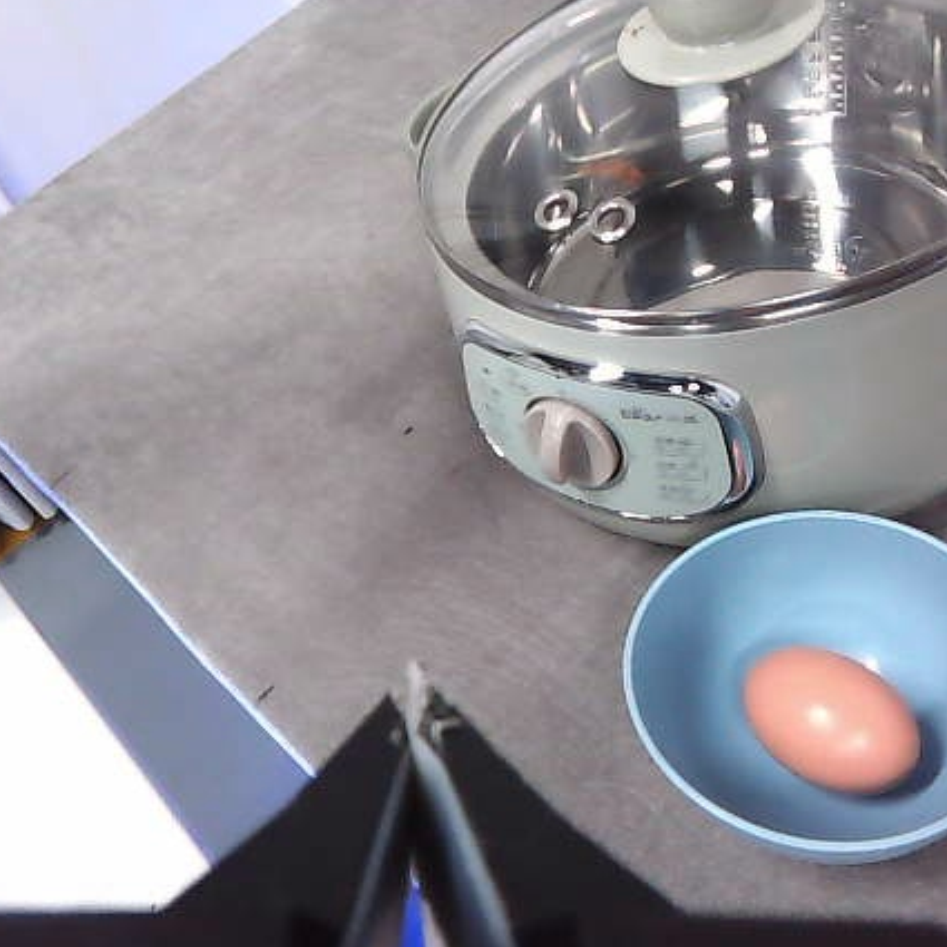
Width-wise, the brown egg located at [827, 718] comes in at 42 millimetres.
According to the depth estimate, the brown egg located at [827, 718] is 329 millimetres from the camera.
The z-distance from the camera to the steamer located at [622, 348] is 327 millimetres.
